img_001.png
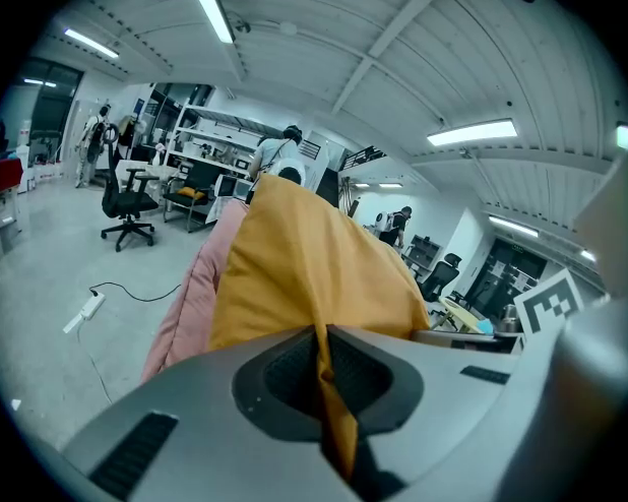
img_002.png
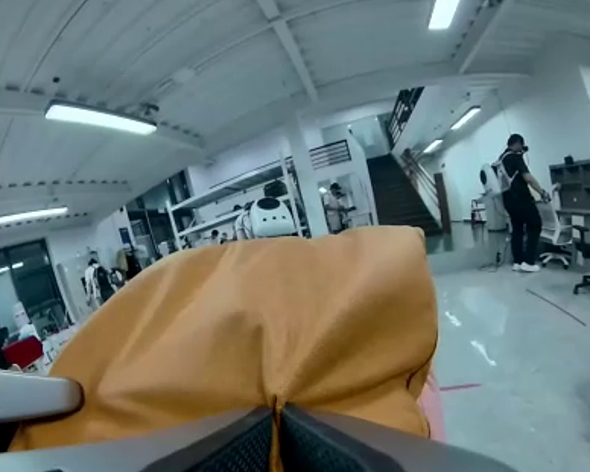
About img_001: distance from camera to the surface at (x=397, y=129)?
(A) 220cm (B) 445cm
A

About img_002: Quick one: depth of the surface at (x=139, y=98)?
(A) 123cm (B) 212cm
B

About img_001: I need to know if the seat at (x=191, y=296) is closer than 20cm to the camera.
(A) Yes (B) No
B

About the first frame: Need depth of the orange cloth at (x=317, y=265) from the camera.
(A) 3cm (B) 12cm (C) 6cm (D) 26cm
B

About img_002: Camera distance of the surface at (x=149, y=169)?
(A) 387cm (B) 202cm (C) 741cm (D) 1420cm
A

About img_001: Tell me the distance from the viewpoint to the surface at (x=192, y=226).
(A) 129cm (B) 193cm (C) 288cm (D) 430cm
B

